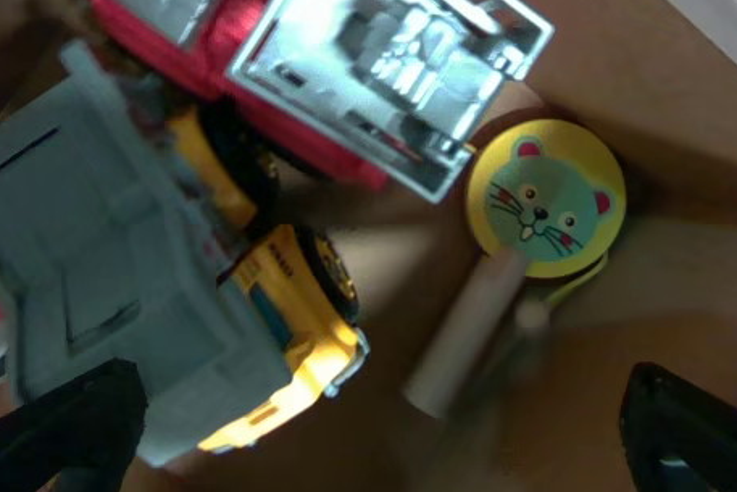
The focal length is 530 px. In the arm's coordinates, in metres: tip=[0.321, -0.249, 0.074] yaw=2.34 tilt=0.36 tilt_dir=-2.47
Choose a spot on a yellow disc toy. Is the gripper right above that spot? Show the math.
Yellow disc toy: pixel (549, 181)
Where the gripper would land: (364, 284)
Error right in the picture: about 0.058 m
Error up in the picture: about 0.034 m
Picture right, in the arm's axes = (cos(yaw), sin(yaw)) = (cos(2.34), sin(2.34)) = (-0.696, 0.718)
Picture up, in the arm's axes = (-sin(yaw), cos(yaw)) = (-0.718, -0.696)
Move = error right * picture right + error up * picture up = 0.058 * (-0.696, 0.718) + 0.034 * (-0.718, -0.696) = (-0.065, 0.018) m
Goal = tip + move = (0.321, -0.249) + (-0.065, 0.018) = (0.256, -0.231) m
Length of the move = sqrt((-0.065)^2 + 0.018^2) = 0.067 m
Lined up (within 0.02 m)? 0.067 >= 0.02, so no
